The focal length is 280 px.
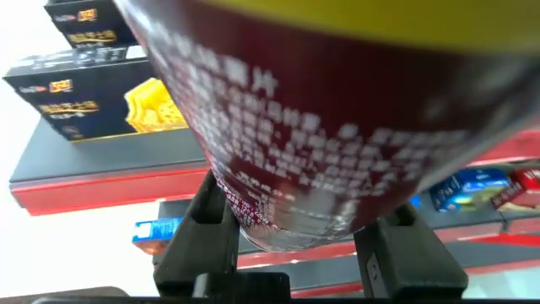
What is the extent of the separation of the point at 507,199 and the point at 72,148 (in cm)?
88.3

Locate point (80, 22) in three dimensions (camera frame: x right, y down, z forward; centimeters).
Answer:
(-24.5, -17.3, 35.2)

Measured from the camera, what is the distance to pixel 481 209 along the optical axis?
0.689 metres

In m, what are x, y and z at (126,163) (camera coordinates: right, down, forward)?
(-0.167, 0.008, 0.318)

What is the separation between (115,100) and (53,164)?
0.116 meters

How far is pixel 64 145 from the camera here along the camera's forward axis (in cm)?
33.5

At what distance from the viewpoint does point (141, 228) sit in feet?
1.968

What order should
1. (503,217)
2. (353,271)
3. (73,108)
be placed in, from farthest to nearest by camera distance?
1. (353,271)
2. (503,217)
3. (73,108)

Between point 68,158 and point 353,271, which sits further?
point 353,271

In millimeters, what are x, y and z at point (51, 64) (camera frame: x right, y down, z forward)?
(-213, -89, 266)

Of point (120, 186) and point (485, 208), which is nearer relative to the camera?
point (120, 186)

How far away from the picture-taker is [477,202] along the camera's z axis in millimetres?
656

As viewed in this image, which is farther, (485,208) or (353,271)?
(353,271)

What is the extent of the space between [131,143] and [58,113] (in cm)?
7.8

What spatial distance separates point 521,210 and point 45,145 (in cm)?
97.7

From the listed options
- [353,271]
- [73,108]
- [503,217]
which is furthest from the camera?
[353,271]

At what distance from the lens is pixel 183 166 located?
1.029 ft

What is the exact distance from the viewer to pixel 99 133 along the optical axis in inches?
13.02

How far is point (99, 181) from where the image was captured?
31.1cm

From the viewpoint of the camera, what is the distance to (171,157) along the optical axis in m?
0.319

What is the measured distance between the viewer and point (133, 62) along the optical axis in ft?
0.852

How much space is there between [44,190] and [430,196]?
0.784 meters

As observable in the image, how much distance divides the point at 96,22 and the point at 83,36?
3.0cm
